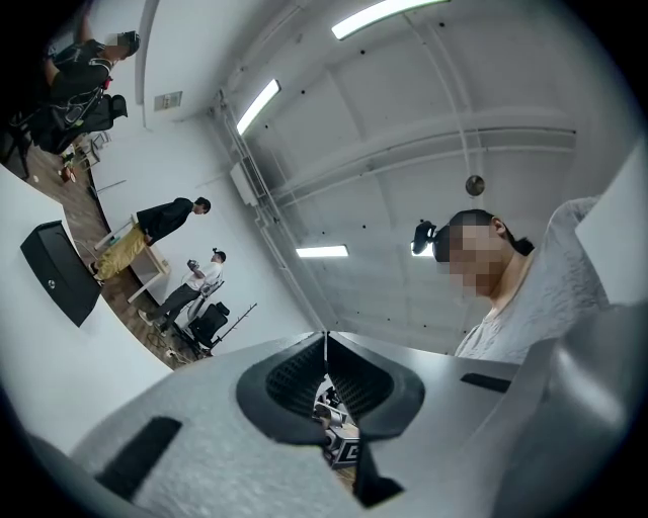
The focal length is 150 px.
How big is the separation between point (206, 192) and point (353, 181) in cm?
297.5

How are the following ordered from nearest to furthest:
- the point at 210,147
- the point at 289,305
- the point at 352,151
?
the point at 352,151 → the point at 210,147 → the point at 289,305

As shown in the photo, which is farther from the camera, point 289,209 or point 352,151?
point 289,209

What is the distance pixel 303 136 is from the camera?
211.5cm

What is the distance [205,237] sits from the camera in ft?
8.70

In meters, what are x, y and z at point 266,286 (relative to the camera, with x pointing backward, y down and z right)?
(-3.728, 0.760, -1.444)

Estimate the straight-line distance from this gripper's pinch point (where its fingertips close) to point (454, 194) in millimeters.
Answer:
2441

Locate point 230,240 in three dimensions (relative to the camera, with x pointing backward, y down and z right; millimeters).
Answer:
(-3061, -372, -2052)

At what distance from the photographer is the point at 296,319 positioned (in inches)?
173.11

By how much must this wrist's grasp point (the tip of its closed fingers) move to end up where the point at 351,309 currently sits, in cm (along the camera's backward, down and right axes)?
(-465.1, 163.5, 91.1)

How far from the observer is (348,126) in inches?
67.65

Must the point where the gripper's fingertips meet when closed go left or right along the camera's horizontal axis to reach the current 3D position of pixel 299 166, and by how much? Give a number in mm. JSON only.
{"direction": "left", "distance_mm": 452}

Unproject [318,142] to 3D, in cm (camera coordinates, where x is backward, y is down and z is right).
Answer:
(-207.5, -181.6, -7.9)

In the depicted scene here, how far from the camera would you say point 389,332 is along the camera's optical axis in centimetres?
428.2

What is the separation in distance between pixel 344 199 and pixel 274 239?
6.438 ft

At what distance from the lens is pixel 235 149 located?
8.985 feet

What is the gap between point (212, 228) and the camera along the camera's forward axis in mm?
2751

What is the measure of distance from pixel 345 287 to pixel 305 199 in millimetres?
2588

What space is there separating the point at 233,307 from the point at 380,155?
13.030 feet

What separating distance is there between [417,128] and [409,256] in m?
2.01

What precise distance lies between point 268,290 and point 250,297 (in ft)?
1.69

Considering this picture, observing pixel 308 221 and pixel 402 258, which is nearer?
pixel 402 258

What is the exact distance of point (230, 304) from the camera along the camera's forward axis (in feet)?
9.85

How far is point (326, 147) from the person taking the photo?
2.07 m

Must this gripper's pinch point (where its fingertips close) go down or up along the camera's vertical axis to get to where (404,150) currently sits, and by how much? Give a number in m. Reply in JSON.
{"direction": "up", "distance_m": 1.437}

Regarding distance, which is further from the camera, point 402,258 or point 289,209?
point 289,209

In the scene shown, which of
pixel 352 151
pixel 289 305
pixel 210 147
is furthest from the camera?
pixel 289 305
